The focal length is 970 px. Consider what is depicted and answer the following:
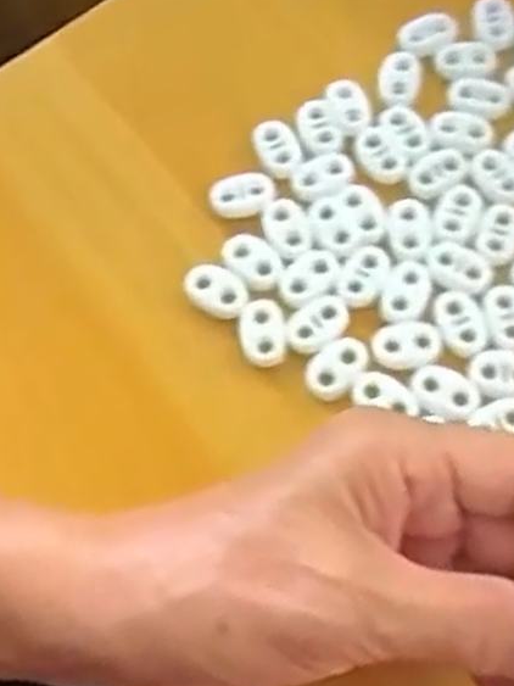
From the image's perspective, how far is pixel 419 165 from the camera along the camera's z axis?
0.335 metres

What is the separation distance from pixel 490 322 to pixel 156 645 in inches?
5.82

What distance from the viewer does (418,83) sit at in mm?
346

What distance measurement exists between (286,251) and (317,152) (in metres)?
0.039

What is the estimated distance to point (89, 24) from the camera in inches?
14.49

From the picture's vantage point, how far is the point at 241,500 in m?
0.260

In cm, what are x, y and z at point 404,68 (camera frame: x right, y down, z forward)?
(5.4, -10.1, 34.6)

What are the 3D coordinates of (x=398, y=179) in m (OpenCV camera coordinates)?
(0.050, -0.058, 0.337)

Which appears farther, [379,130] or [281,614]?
[379,130]

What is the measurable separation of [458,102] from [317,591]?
0.613ft

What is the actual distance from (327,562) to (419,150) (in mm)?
160

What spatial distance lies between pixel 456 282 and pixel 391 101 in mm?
72

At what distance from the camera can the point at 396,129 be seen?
34.0 cm

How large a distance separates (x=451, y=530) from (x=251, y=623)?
0.199ft

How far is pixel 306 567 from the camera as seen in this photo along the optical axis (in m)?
0.239

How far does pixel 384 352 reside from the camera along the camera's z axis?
1.049 feet

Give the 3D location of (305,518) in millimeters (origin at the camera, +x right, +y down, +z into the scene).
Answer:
(12, 44, 249)

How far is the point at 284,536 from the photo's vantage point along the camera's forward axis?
246mm

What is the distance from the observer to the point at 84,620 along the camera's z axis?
25.3 cm

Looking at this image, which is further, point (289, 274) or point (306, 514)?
point (289, 274)

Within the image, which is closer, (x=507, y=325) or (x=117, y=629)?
(x=117, y=629)
